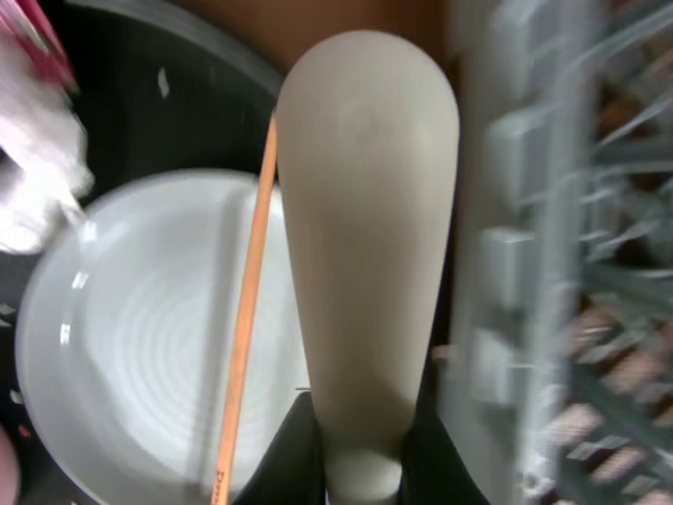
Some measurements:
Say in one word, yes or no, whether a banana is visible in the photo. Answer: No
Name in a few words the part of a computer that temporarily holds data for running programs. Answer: Random-access memory (RAM)
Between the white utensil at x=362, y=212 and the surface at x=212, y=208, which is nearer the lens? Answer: white utensil at x=362, y=212
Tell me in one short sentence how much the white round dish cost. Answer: The photo can't show how much the dish cost.
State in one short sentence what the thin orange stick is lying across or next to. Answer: The thin orange stick is next to the pale rounded handle and lies across the white round dish.
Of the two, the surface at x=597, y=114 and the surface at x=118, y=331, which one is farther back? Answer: surface at x=118, y=331
